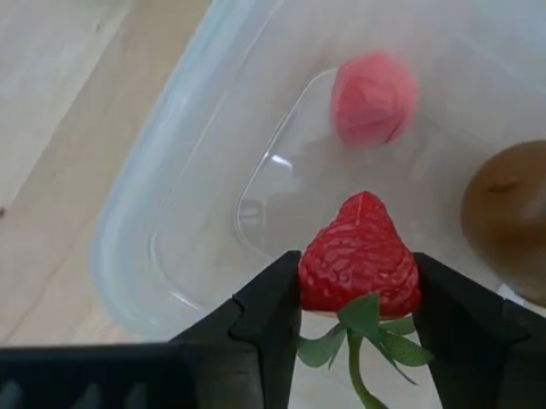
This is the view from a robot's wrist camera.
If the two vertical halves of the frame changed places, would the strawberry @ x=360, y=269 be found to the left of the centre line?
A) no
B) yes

B)

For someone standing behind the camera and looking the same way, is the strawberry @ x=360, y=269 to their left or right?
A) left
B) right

B)

